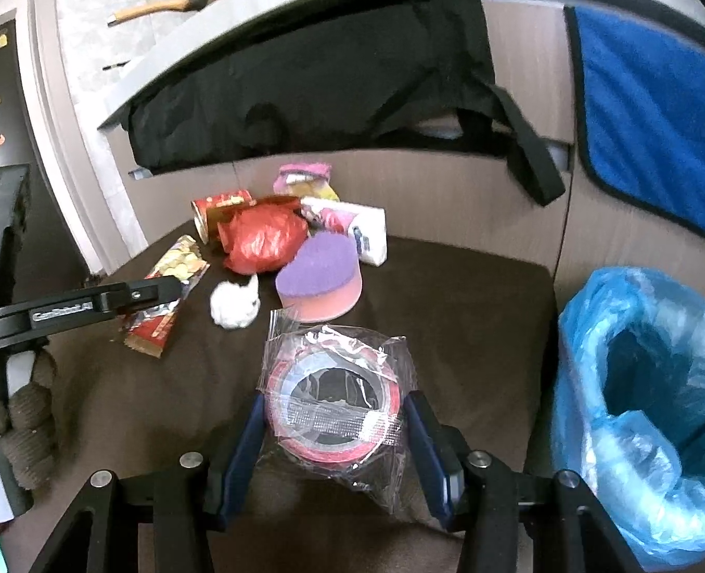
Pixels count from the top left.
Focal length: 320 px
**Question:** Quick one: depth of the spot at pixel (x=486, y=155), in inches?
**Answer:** 10.5

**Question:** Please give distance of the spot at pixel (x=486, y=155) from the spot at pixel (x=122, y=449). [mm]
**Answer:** 398

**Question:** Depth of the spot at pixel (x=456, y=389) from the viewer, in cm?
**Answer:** 19.1

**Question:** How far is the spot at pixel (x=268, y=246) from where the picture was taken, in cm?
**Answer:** 28.0

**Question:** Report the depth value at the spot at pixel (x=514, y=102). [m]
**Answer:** 0.205

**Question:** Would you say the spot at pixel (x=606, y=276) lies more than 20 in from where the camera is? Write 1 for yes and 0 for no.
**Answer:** 0

